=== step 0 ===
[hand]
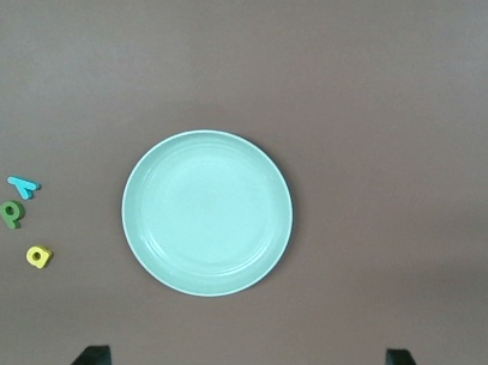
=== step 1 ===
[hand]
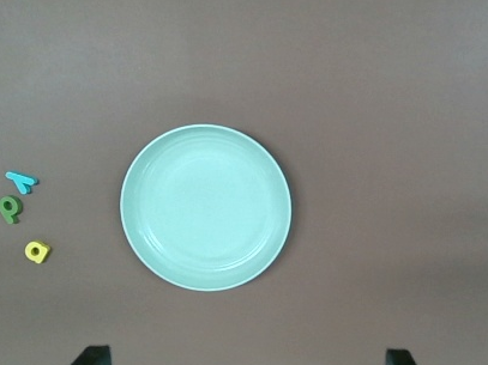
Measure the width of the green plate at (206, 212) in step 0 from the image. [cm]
20.0 cm
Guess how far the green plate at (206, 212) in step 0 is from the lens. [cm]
56.3 cm
